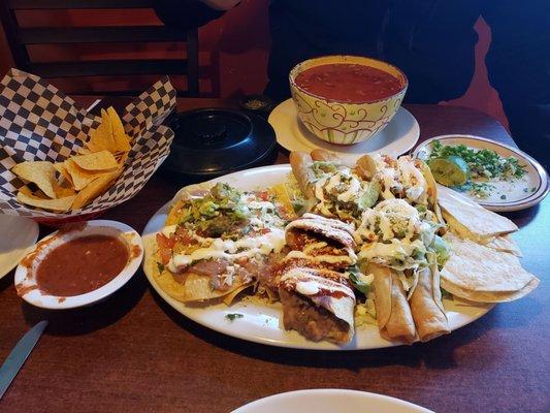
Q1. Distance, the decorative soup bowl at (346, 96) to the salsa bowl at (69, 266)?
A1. 0.398 m

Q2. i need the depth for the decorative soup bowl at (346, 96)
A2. 0.868 m

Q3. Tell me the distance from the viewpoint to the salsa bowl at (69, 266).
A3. 0.673 m

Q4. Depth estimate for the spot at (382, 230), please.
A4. 0.687 m

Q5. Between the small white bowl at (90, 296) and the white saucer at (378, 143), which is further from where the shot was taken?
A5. the white saucer

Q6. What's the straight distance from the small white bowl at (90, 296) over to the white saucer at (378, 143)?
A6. 0.441 m

